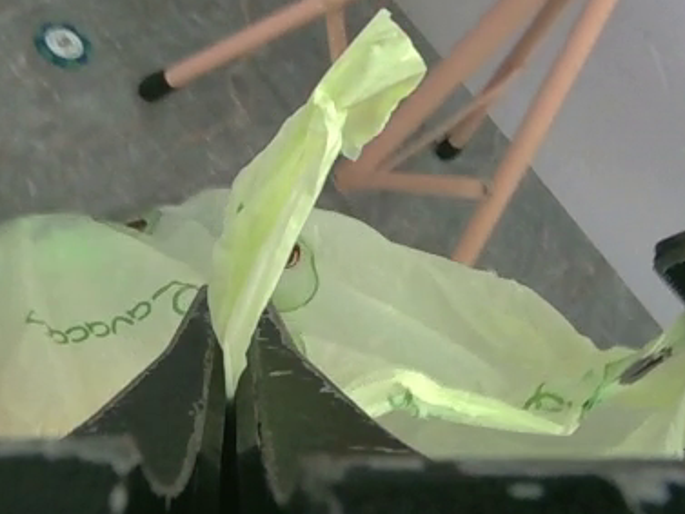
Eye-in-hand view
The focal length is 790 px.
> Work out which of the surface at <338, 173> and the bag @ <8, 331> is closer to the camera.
the bag @ <8, 331>
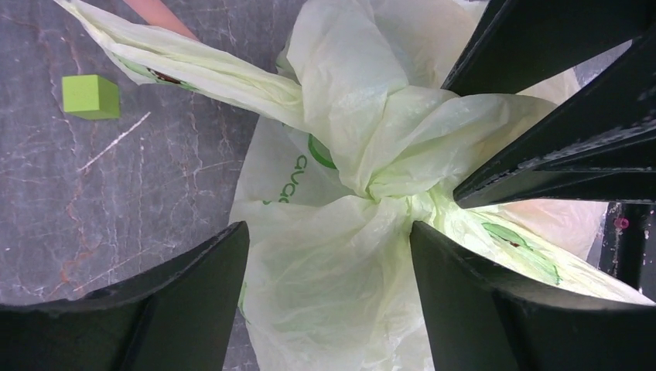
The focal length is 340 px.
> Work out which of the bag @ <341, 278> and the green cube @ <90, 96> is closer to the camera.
the bag
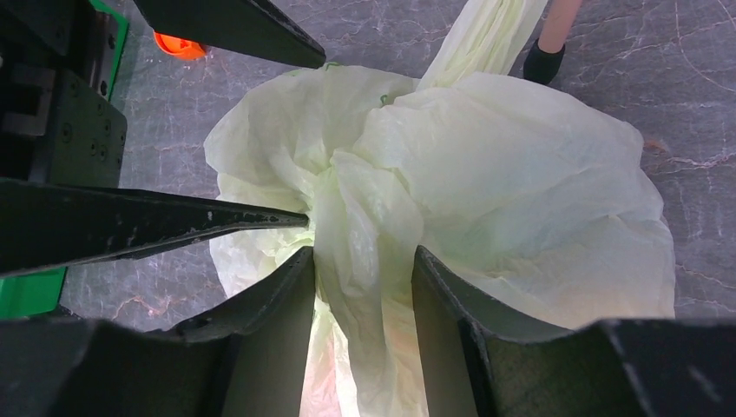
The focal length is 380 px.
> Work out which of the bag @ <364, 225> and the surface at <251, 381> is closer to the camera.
the surface at <251, 381>
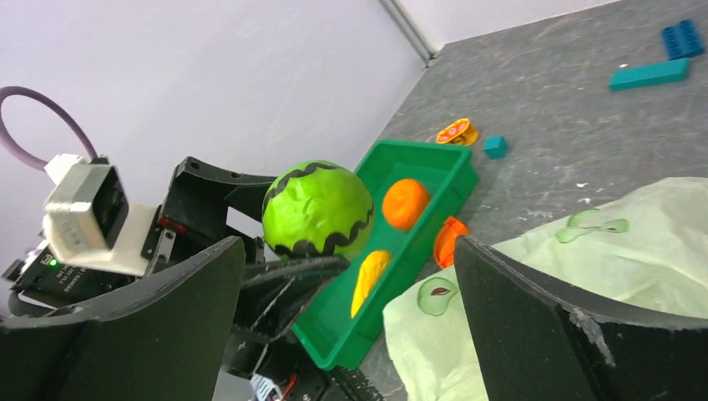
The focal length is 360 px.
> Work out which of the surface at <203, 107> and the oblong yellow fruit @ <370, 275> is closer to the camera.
the oblong yellow fruit @ <370, 275>
